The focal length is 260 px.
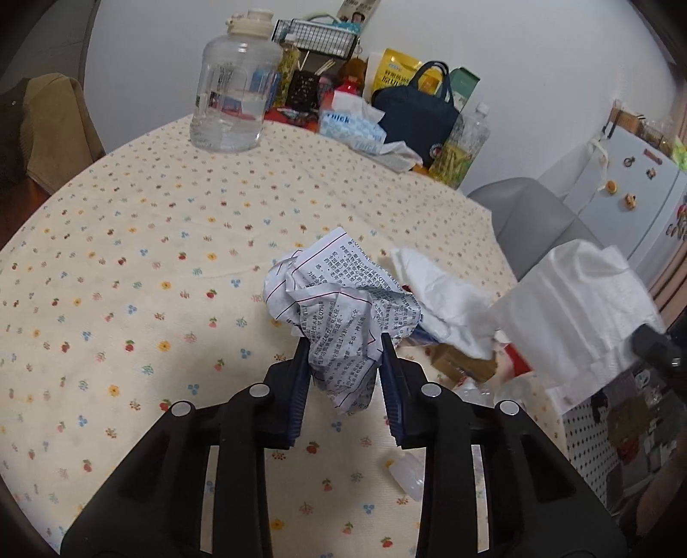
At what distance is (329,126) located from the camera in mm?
463

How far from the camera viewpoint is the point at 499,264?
0.385 metres

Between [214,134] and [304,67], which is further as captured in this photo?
[304,67]

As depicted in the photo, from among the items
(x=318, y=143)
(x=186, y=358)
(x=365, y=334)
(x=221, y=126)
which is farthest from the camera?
(x=318, y=143)

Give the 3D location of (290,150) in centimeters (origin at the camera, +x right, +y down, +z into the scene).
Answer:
(-8.8, -20.7, 39.8)

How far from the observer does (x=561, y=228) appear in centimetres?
50.1

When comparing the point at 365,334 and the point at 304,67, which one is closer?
the point at 365,334

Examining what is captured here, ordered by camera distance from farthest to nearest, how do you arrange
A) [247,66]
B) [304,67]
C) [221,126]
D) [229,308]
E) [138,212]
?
[304,67] → [221,126] → [247,66] → [138,212] → [229,308]

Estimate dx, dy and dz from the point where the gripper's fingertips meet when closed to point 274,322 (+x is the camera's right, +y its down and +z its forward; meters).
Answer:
(-0.048, -0.002, 0.048)

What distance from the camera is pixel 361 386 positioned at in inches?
4.19

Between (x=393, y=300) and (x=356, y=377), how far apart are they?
37 mm

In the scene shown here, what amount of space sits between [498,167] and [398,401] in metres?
1.157

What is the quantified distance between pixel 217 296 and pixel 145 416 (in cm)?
10.0

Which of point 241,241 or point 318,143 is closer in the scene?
point 241,241

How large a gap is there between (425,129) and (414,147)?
0.055 metres

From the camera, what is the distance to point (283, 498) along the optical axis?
100 mm

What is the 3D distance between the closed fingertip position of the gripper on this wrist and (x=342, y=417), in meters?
0.056

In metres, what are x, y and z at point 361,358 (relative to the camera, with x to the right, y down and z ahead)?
(0.007, 0.033, 0.101)

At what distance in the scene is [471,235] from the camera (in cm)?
41.6

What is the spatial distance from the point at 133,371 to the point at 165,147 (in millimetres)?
338

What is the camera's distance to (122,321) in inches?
5.08

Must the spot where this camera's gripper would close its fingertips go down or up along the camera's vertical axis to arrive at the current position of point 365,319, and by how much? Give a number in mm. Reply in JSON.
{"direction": "up", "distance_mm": 18}

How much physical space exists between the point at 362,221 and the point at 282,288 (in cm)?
21.6

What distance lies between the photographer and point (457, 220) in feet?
1.426

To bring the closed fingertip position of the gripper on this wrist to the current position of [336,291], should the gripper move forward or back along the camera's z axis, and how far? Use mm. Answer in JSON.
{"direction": "back", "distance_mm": 30}

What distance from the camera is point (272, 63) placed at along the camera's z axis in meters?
0.273

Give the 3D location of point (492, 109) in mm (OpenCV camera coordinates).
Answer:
(571, -635, 744)
